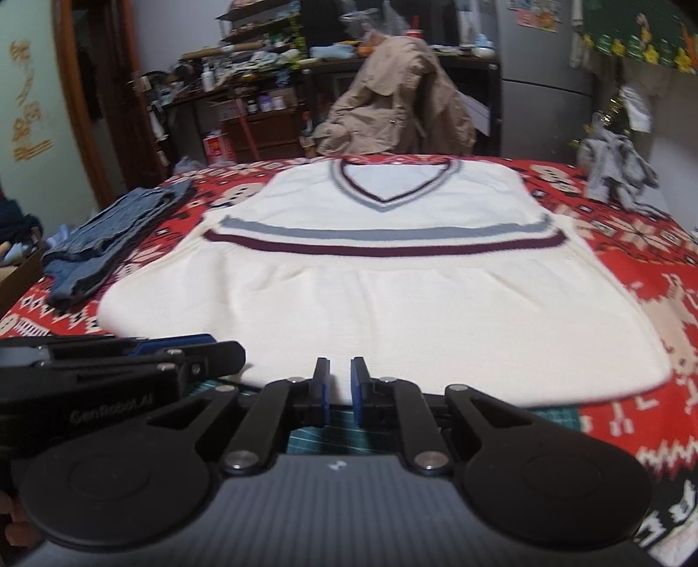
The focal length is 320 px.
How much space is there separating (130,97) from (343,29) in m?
1.621

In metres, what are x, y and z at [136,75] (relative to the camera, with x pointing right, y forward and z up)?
(-1.386, 1.551, 1.461)

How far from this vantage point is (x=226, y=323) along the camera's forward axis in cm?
21.8

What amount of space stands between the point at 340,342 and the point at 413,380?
0.051m

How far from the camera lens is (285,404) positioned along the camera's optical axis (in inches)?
3.04

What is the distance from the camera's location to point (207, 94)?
176.1 centimetres

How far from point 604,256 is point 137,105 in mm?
2585

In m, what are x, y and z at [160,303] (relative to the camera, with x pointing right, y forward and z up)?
(-0.149, 0.243, -0.014)

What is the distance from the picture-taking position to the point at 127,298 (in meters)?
0.243

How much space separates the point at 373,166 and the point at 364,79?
0.784 metres

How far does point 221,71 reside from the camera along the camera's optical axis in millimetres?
1684

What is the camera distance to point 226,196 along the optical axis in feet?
1.533

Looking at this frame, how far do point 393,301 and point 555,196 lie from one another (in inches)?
12.14

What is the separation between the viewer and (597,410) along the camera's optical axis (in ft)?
0.424

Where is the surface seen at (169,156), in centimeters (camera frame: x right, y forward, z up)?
(-126.5, 206.2, 97.8)

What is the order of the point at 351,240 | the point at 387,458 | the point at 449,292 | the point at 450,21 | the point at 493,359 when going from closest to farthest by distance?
the point at 387,458 → the point at 493,359 → the point at 449,292 → the point at 351,240 → the point at 450,21

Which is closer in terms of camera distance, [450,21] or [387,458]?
[387,458]

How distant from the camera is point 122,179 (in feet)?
8.330

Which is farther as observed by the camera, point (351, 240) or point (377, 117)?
point (377, 117)

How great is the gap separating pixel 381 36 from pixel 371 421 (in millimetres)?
1795

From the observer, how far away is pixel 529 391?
0.469ft

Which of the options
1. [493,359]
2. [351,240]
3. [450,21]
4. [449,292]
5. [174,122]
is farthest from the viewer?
[174,122]

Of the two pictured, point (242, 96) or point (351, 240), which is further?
point (242, 96)
